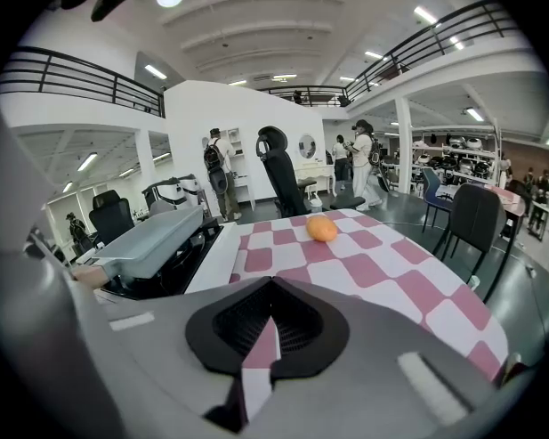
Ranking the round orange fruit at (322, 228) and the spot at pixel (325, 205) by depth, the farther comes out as the spot at pixel (325, 205).
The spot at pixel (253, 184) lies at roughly 323cm from the camera.
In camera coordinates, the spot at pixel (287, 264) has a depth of 28cm.
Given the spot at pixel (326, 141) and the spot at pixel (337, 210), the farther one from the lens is the spot at pixel (326, 141).
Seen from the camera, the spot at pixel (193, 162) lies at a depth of 296cm.
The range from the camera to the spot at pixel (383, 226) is 33cm.
